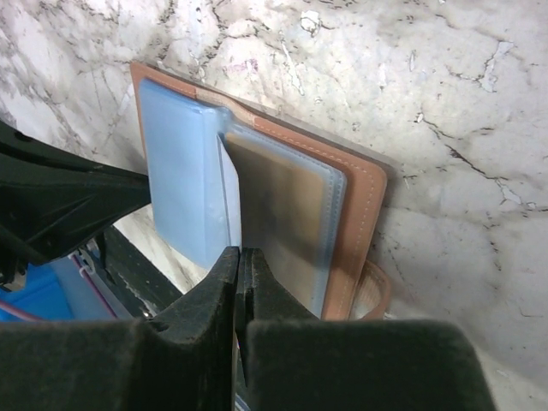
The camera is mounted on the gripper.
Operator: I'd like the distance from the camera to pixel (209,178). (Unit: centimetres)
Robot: 18.1 centimetres.
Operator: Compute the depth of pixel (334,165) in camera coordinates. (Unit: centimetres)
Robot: 13.4 centimetres.
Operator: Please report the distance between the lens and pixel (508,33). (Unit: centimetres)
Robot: 8.9 centimetres.
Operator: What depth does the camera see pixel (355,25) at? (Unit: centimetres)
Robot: 11.4 centimetres.
